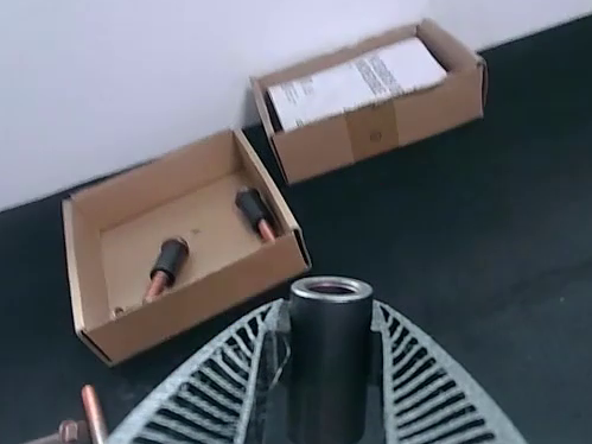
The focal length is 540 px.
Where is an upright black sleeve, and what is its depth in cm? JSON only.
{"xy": [331, 384], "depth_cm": 12.4}
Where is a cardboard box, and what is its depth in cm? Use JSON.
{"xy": [122, 253], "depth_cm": 43.9}
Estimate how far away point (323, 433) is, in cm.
12.6
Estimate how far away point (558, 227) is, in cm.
37.1
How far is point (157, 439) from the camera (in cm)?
8.8
